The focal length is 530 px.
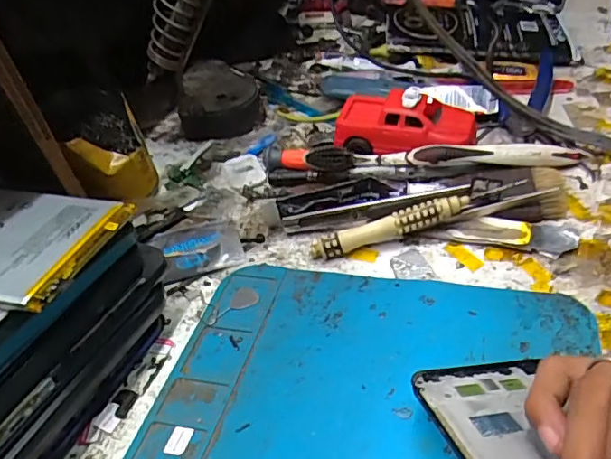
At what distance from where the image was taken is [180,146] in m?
0.426

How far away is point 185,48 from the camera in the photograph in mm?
386

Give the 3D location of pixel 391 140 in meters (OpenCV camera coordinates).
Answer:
(0.059, -0.059, 0.357)

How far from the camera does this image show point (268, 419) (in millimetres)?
229

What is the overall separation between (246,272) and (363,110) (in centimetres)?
14.8

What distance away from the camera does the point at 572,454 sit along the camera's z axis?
0.132 meters

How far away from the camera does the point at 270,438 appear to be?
0.222 metres

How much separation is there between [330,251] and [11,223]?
147mm

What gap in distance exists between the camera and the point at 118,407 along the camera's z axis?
0.809 ft

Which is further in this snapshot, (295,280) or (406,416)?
(295,280)

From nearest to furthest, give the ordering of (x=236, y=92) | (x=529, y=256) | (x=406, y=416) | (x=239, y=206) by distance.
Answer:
(x=406, y=416), (x=529, y=256), (x=239, y=206), (x=236, y=92)

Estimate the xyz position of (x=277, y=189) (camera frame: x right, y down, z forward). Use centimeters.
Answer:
(-1.7, -2.6, 36.2)

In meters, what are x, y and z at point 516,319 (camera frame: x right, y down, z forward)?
(0.105, 0.044, 0.246)

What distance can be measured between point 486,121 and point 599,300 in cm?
17.6

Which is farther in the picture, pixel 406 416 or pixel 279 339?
pixel 279 339

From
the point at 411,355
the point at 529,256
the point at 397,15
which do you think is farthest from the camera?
the point at 397,15

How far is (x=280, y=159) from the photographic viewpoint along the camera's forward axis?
375 mm

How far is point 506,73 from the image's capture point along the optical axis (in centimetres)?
43.1

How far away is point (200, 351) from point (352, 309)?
78 mm

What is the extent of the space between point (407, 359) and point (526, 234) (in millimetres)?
106

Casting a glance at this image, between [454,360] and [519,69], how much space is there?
295mm

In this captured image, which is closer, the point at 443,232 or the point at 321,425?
the point at 321,425

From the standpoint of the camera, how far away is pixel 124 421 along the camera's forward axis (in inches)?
9.60
